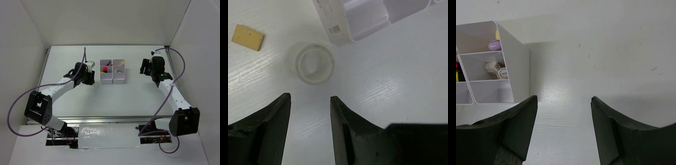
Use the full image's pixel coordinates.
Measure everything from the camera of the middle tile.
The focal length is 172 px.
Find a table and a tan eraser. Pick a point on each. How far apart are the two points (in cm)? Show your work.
Table: pixel (386, 90), depth ≈ 25.7 cm
Tan eraser: pixel (247, 37), depth ≈ 20.4 cm
Gap in the image plane ≈ 19.8 cm
Depth gap = 25.7 − 20.4 = 5.3 cm
Straight-line distance = √(gap in the image plane² + depth gap²) = √(19.8² + 5.3²) = 20.5 cm
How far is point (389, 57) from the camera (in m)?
0.250
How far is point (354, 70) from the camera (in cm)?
24.4
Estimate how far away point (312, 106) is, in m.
0.241
